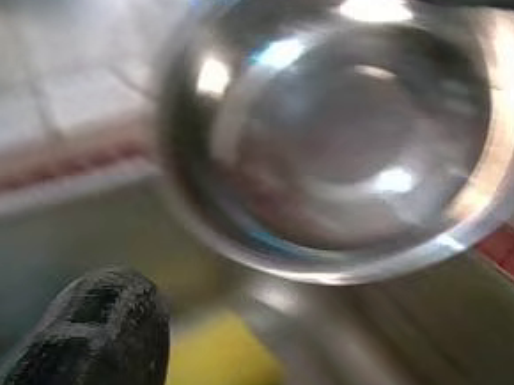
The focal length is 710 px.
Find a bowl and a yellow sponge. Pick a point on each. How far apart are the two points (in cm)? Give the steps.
Bowl: at (351, 128), depth: about 27.0 cm
Yellow sponge: at (220, 371), depth: about 47.5 cm
Offset across the image: about 14.4 cm
Depth offset = 47.5 - 27.0 = 20.5 cm
Distance = sqrt(offset across the image^2 + depth offset^2) = sqrt(14.4^2 + 20.5^2) = 25.1 cm
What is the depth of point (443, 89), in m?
0.26
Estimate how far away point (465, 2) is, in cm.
23.4
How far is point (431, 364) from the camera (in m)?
0.40
